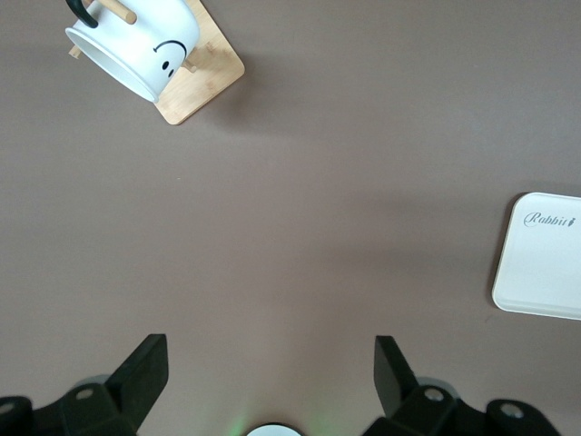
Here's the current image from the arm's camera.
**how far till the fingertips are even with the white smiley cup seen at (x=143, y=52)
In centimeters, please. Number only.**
16.8

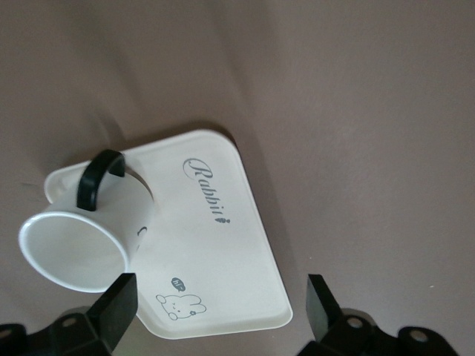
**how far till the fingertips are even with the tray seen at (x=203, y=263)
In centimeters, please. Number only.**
19.6

